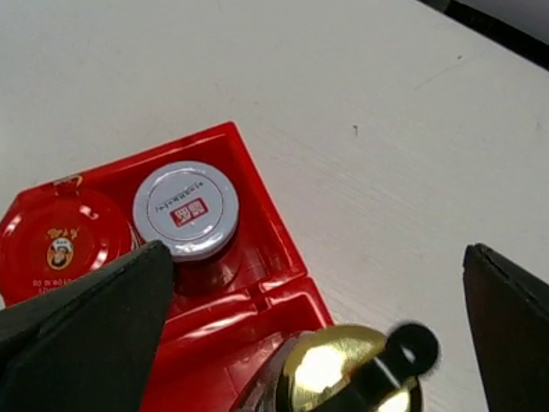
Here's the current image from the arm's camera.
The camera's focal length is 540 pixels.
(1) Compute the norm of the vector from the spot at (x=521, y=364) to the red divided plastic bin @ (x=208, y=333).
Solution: ~24.0 cm
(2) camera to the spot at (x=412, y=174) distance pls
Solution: I'd say 45.3 cm.
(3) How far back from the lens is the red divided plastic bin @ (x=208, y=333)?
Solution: Its depth is about 32.0 cm.
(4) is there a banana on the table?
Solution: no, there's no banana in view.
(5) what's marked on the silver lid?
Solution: it has a small red rectangle with pale characters in it, plus some dark printed text.
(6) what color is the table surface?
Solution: it's an off-white or light grey color.
